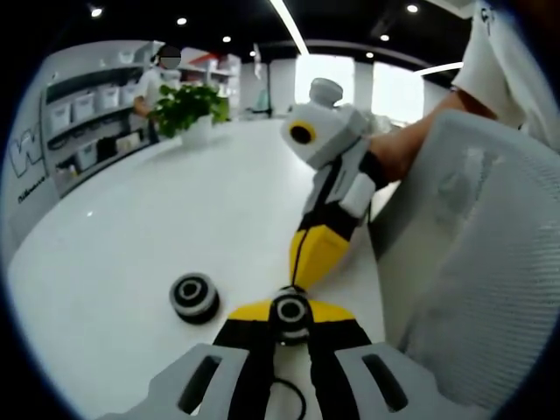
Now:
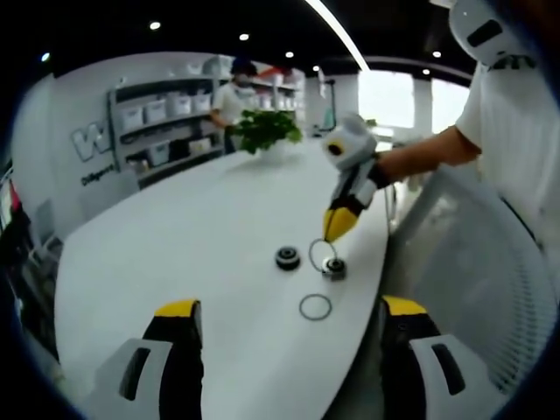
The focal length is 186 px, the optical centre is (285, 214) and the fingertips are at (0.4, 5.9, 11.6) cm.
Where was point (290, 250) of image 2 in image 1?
[195, 284]
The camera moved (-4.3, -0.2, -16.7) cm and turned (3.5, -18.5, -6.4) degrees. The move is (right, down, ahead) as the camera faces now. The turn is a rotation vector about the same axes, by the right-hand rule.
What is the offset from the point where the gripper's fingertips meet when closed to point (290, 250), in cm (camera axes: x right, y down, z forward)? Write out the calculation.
Same point in image 1: (195, 284)
Lens distortion: too large to triangulate
Estimated depth ≈ 31.3 cm
Right of the camera = (x − centre x) × depth ÷ focal length = (290 − 285) × 31.3 ÷ 186 = 0.8 cm
Down from the camera = (y − centre y) × depth ÷ focal length = (250 − 214) × 31.3 ÷ 186 = 6.1 cm
From the fingertips = (right, down, depth) − fingertips = (0.8, 6.1, 31.3) − (0.4, 5.9, 11.6) = (0.4, 0.2, 19.7) cm
Between the fingers? no
